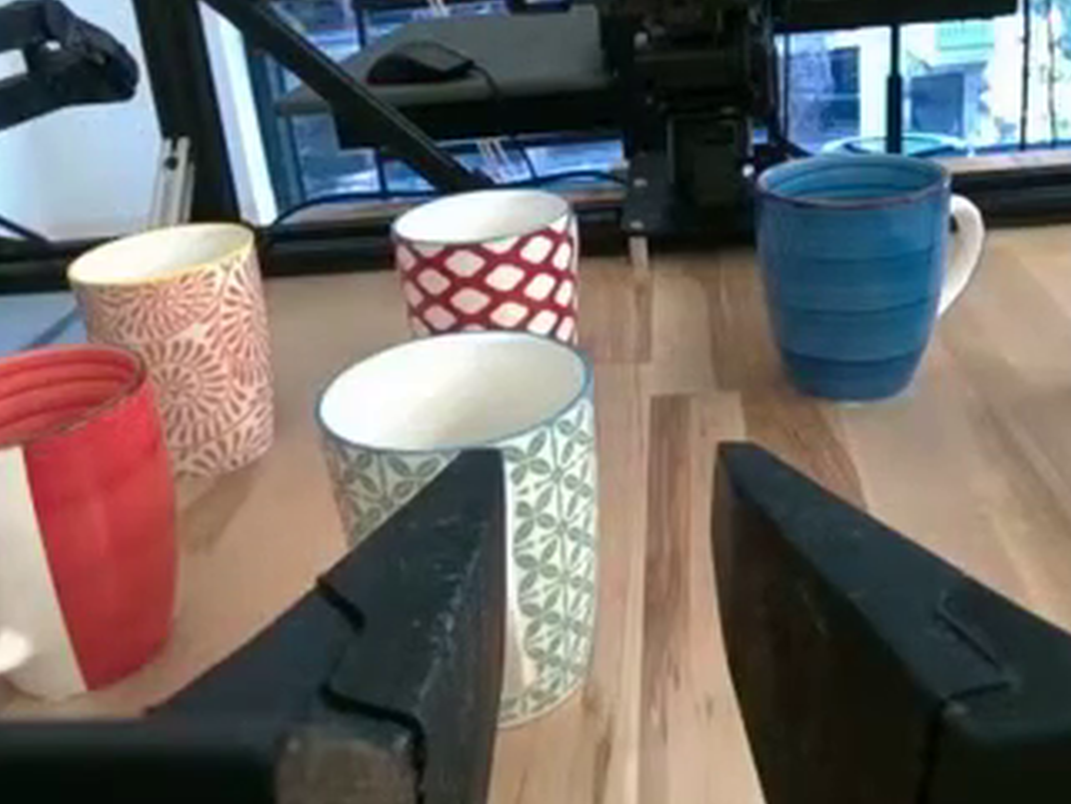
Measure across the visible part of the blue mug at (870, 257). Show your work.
Physical size ≈ 11.6 cm
Edges: (870, 155), (870, 398)
Size in pixels = 398 − 155 = 243 px
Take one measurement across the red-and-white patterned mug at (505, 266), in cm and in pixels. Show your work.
Physical size ≈ 8.0 cm
Edges: (398, 266), (575, 266)
Size in pixels = 575 − 398 = 177 px
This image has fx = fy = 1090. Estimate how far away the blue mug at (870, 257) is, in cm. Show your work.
Distance = focal length × physical size / size in pixels = 1090 × 11.6 / 243 = 52.0 cm
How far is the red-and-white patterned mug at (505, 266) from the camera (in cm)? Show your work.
Distance = focal length × physical size / size in pixels = 1090 × 8.0 / 177 = 49.3 cm
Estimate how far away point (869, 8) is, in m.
1.02
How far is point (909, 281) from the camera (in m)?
0.48
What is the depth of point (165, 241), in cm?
54.4
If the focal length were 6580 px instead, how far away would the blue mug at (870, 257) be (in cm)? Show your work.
Distance = focal length × physical size / size in pixels = 6580 × 11.6 / 243 = 314.1 cm
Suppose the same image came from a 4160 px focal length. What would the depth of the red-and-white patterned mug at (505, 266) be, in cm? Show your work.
Distance = focal length × physical size / size in pixels = 4160 × 8.0 / 177 = 188.0 cm
